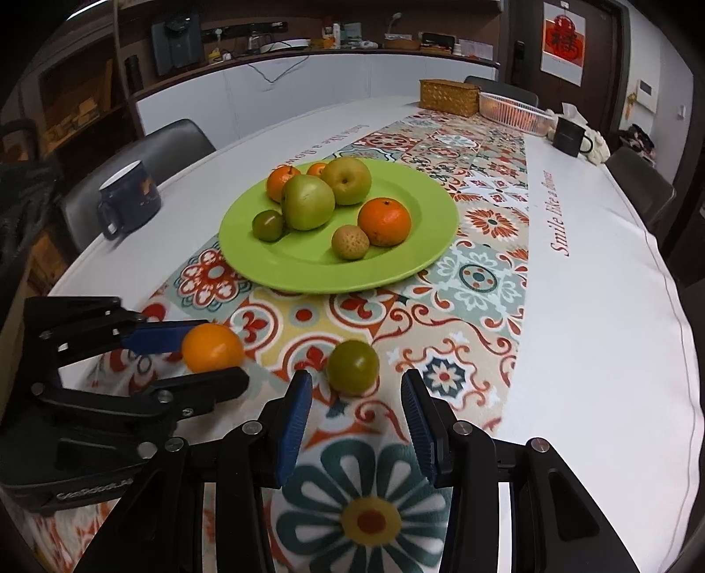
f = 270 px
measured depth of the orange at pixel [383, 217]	19.5 cm
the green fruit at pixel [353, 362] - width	2.7 cm
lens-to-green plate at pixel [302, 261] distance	20.5 cm
